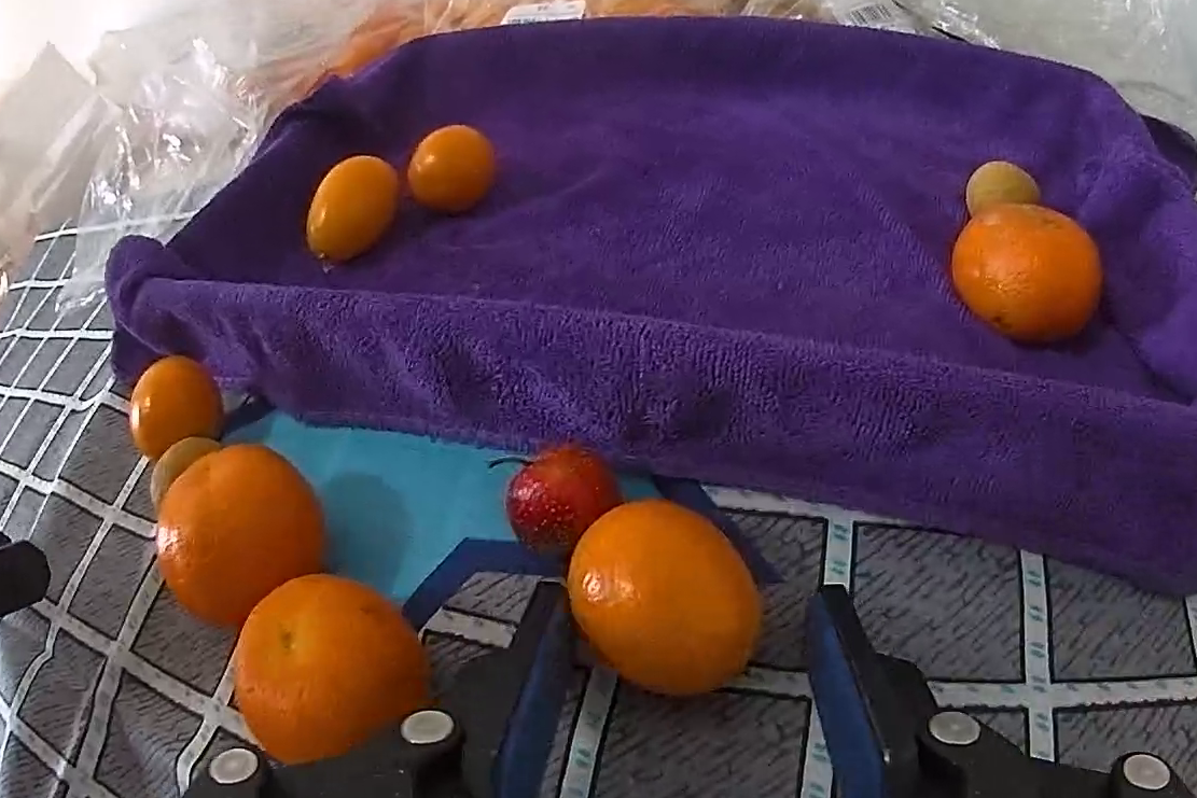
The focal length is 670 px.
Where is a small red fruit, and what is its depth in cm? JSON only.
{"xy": [564, 498], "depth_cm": 12.5}
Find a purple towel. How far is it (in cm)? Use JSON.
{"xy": [731, 218], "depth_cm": 19.9}
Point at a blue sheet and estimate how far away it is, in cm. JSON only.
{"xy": [397, 498], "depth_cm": 14.8}
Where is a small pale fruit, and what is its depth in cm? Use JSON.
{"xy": [1000, 187], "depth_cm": 17.8}
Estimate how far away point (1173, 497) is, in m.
0.107
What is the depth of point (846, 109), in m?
0.246
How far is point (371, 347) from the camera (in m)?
0.143
